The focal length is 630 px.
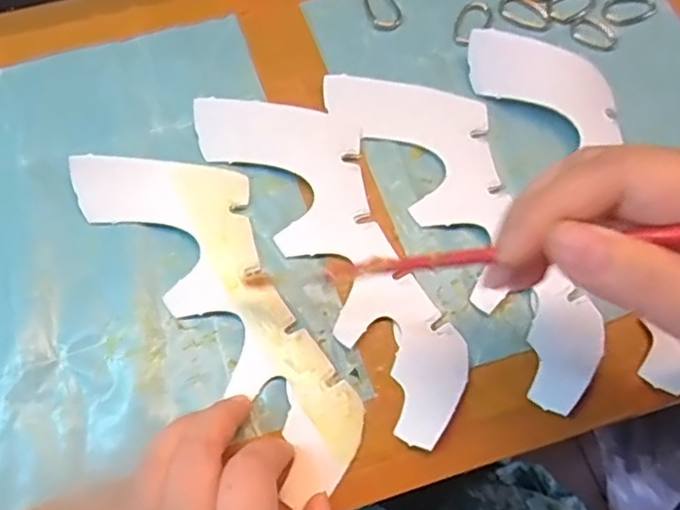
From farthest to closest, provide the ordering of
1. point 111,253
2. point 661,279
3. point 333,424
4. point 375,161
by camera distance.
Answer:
1. point 375,161
2. point 111,253
3. point 333,424
4. point 661,279

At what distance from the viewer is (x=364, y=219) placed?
340 mm

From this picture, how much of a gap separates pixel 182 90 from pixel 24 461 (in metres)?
0.22

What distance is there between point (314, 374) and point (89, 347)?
0.369ft

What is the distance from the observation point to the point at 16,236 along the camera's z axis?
0.32 meters

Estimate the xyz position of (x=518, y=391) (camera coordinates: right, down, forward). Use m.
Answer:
(0.087, 0.067, 0.316)

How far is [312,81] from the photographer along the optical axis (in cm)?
37.3

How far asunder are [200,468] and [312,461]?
6.4 cm

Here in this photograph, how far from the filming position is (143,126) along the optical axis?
35.3cm

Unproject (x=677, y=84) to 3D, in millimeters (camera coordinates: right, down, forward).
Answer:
(204, -104, 402)

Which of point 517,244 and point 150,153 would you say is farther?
point 150,153

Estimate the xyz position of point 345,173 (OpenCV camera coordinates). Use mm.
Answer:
(3, -45, 351)

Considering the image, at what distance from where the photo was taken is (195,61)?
1.214ft

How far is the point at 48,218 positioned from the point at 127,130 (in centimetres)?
6.8

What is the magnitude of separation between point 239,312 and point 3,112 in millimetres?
184

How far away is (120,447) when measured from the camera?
0.925 ft

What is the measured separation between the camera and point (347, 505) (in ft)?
0.95

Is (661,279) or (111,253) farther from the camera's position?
(111,253)

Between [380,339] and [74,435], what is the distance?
0.15 meters

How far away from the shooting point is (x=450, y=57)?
0.39m

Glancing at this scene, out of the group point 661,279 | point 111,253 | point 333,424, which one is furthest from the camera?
point 111,253

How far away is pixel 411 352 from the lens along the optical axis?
0.32 m

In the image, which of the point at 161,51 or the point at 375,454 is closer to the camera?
the point at 375,454
